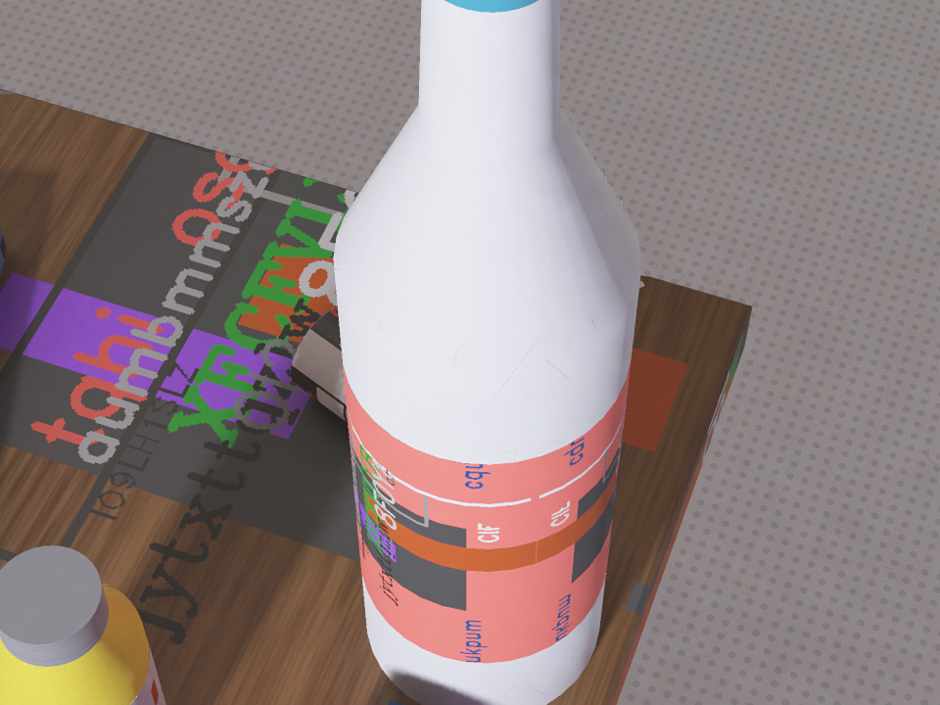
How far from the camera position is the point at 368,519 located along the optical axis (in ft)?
1.799

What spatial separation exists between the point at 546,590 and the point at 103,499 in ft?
0.594

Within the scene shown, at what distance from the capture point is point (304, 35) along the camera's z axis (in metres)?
1.627

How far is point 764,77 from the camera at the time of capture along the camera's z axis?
1600 millimetres

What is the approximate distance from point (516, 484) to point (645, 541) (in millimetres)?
160

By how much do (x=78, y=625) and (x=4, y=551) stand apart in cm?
13.8

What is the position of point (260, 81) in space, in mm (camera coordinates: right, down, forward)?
(-171, -221, 1597)

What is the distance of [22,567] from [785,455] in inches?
36.40

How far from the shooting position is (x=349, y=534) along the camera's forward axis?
0.652 metres

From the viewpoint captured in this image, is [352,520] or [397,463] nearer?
[397,463]

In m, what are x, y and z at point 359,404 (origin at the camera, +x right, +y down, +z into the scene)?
(-0.028, 0.013, 0.501)

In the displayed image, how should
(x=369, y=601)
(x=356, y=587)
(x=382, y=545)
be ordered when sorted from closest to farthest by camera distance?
(x=382, y=545) < (x=369, y=601) < (x=356, y=587)

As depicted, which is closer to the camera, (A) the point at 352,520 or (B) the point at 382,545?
(B) the point at 382,545

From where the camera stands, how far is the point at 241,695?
618 millimetres

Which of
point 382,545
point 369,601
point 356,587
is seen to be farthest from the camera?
point 356,587

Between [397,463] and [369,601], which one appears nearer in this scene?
[397,463]

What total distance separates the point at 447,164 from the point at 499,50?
1.51 inches

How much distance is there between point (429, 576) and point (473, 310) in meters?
0.118

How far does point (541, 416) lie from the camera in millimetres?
477

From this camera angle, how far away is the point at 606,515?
553 mm

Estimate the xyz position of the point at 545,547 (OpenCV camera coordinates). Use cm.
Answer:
(2.1, 5.3, 53.2)

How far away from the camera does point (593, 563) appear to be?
56.6 cm

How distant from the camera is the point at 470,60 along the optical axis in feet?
1.336
